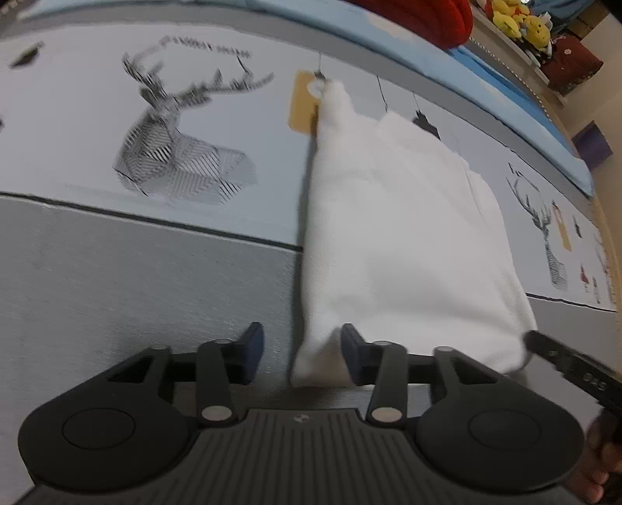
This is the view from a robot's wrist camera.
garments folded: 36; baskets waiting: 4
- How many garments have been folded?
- 36 garments have been folded.
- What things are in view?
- In view are a white cloth, black grippers, part of a hand, a grey and white surface with deer prints, light blue fabric, something red and some yellow plush toys.
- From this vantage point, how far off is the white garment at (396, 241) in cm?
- Approx. 18.6 cm.
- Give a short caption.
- Gripper above folded white cloth
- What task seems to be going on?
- Someone seems to be folding a white cloth or garment with grippers.
